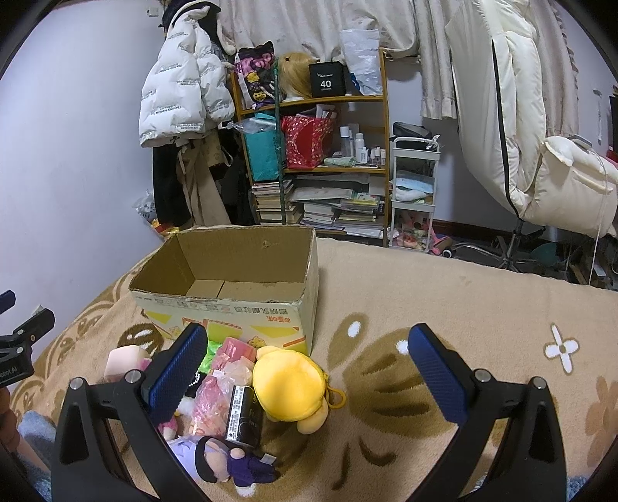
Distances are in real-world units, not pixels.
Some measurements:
- measured distance the spot at column 242, row 428 to the spot at column 295, row 370: 8.7 centimetres.
- the spot at column 442, row 89–the spot at column 467, row 176 distance: 50.3 centimetres.
- the spot at column 442, row 89 z distance from camera: 69.1 centimetres.
- the spot at column 295, row 370 depth (from camera): 23.7 centimetres.
